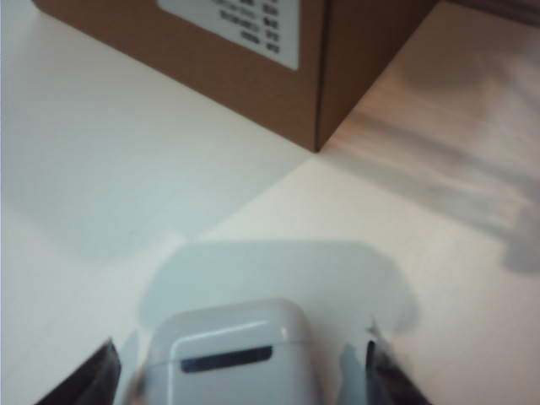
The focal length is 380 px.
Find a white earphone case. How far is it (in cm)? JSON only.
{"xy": [232, 354], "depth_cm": 11.4}
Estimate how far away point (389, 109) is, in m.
0.16
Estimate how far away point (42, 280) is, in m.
0.13
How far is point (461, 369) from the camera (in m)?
0.11
